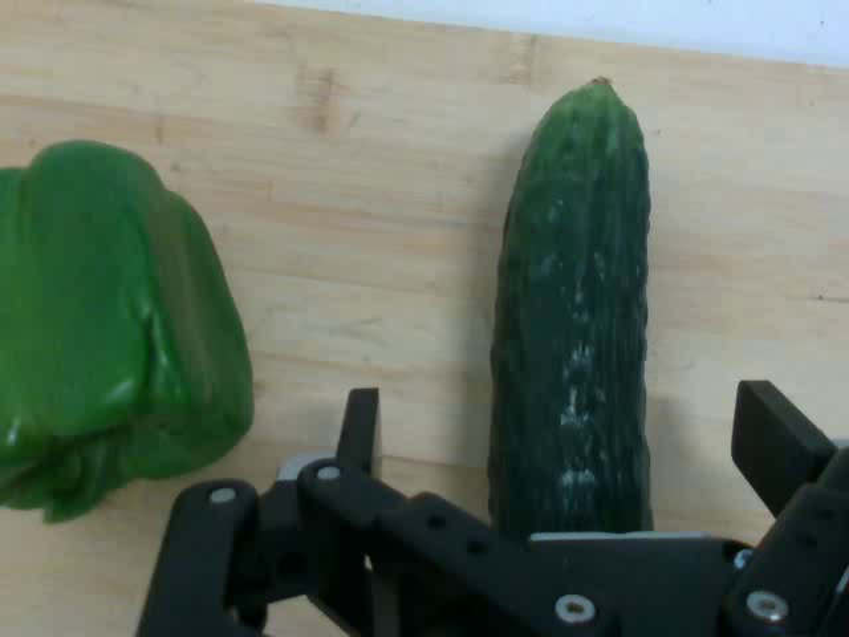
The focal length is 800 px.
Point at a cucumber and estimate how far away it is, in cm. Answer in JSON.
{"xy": [572, 319], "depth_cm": 19.1}
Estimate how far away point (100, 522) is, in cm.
21.9
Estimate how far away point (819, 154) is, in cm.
24.5
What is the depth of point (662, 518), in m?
0.214
